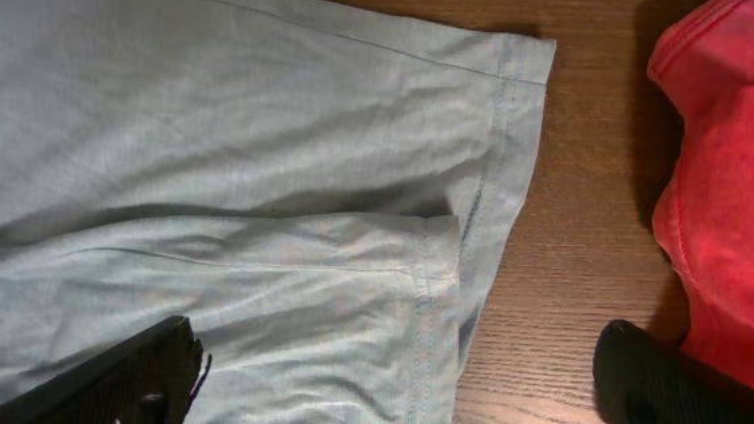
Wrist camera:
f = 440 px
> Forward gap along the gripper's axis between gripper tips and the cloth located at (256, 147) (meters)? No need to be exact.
0.12 m
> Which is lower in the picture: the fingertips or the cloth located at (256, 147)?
the fingertips
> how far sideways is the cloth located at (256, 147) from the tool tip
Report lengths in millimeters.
67 mm left
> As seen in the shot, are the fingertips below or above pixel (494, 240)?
below
